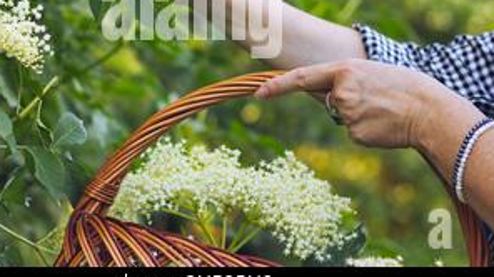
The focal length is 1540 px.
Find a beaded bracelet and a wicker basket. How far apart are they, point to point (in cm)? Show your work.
Beaded bracelet: at (466, 152), depth ≈ 127.0 cm
Wicker basket: at (166, 246), depth ≈ 130.5 cm
Offset in the image plane ≈ 26.2 cm
Depth offset = 130.5 - 127.0 = 3.5 cm
Distance = √(offset in the image plane² + depth offset²) = √(26.2² + 3.5²) = 26.4 cm
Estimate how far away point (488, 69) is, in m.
1.53
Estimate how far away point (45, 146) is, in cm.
139.2
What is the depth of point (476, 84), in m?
1.52
